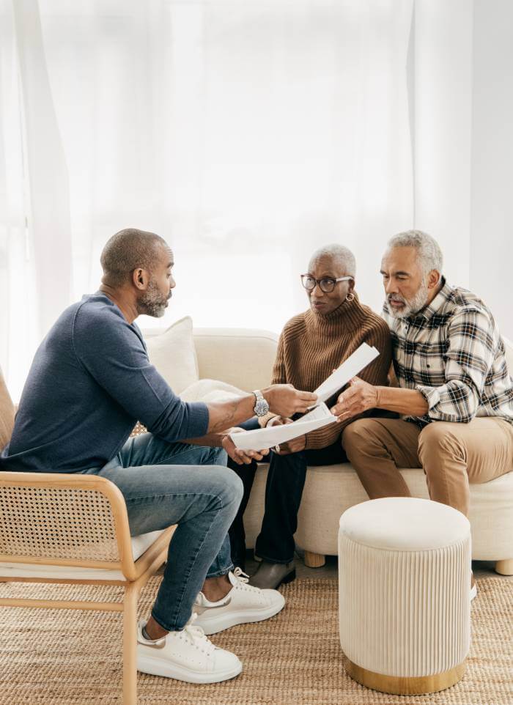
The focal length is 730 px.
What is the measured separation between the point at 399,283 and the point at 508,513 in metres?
0.84

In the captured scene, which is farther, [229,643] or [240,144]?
[240,144]

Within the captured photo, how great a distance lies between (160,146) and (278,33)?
793 millimetres

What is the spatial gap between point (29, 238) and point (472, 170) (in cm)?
230

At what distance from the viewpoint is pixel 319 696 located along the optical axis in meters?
1.84

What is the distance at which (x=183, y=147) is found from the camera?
3686mm

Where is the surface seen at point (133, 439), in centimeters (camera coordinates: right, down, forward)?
(-38, 27, 226)

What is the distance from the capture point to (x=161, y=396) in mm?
1846

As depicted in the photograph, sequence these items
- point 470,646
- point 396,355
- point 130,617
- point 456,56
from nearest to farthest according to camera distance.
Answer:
1. point 130,617
2. point 470,646
3. point 396,355
4. point 456,56

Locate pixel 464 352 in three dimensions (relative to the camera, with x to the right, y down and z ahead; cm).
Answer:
(66, 0, 234)

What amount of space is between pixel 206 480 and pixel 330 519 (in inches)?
32.4

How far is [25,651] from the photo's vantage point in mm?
2084

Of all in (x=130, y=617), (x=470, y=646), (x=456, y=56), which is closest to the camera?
(x=130, y=617)

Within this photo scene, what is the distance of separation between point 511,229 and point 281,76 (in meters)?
1.36

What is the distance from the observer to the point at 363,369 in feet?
8.31

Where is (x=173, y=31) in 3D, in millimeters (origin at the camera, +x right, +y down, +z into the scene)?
(-407, -1571, 3588)

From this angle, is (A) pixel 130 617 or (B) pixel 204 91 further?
(B) pixel 204 91

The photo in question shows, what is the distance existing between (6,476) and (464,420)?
4.59ft

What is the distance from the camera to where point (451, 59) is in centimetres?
344

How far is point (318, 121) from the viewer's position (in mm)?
3604

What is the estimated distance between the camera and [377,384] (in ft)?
8.29

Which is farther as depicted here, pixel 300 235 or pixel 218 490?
pixel 300 235

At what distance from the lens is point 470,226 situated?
3.68 meters
